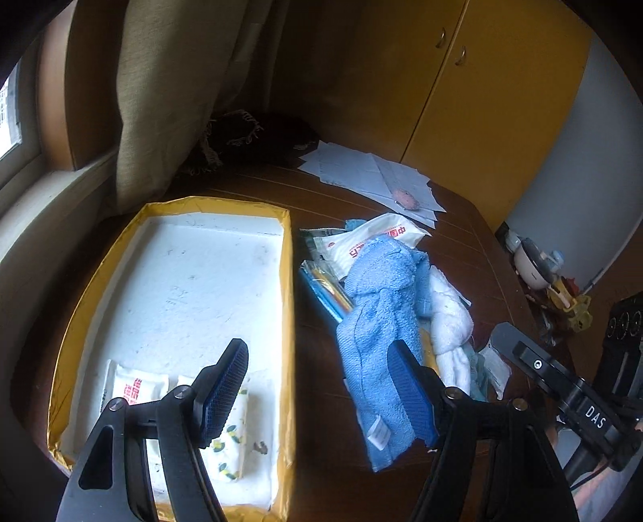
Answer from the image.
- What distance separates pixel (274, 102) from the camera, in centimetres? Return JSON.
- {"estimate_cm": 53.5}
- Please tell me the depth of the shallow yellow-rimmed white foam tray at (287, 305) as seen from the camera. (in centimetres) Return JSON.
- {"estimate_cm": 19.5}
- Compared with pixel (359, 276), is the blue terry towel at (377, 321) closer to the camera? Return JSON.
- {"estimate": true}
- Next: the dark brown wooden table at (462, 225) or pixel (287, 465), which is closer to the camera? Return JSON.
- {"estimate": "pixel (287, 465)"}
